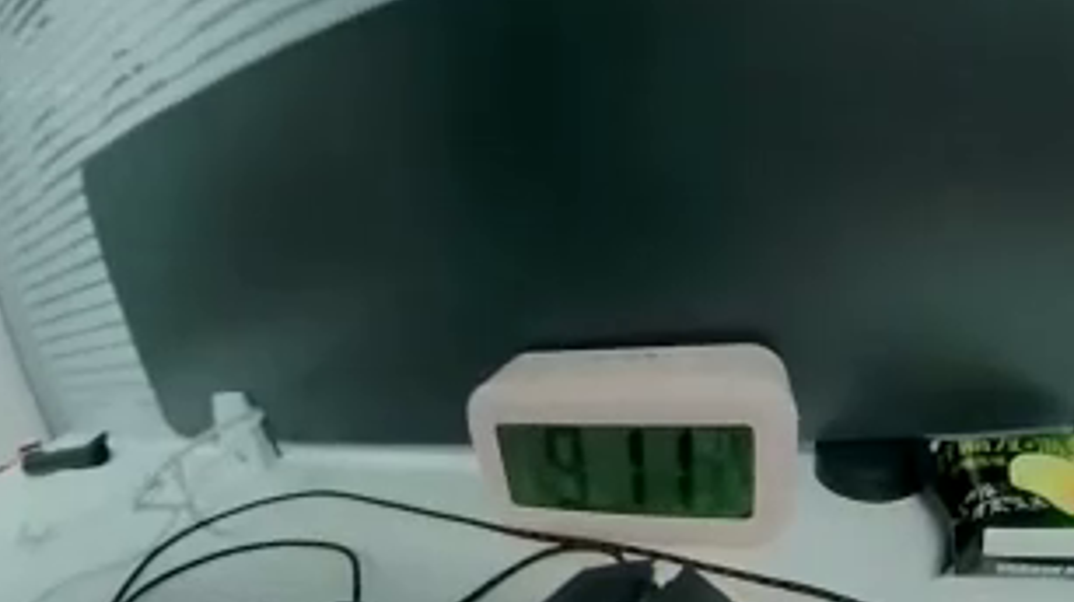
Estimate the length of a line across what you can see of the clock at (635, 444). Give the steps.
Real size ≈ 13.3 cm
Opposite edges: (474, 444), (795, 444)
Apparent size = 795 - 474 = 321 px
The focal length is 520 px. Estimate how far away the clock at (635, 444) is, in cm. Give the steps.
Distance from the camera = focal length * real size / apparent size = 520 * 13.3 / 321 = 21.5 cm
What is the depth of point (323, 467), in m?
0.34
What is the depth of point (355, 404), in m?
0.32
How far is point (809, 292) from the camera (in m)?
0.21
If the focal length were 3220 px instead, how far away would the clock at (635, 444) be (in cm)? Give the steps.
Distance from the camera = focal length * real size / apparent size = 3220 * 13.3 / 321 = 133.4 cm
